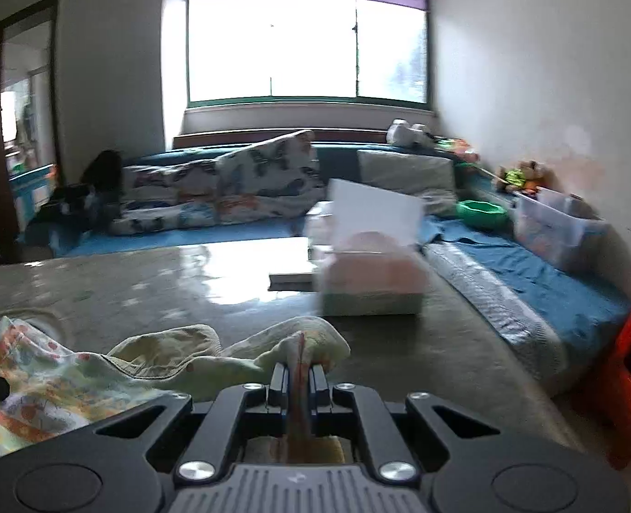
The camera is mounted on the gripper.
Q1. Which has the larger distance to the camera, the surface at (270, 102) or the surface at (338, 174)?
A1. the surface at (270, 102)

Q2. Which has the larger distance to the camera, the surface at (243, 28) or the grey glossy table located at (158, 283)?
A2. the surface at (243, 28)

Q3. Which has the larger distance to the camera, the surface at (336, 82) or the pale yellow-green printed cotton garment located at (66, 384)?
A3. the surface at (336, 82)

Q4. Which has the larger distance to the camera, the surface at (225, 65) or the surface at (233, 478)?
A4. the surface at (225, 65)

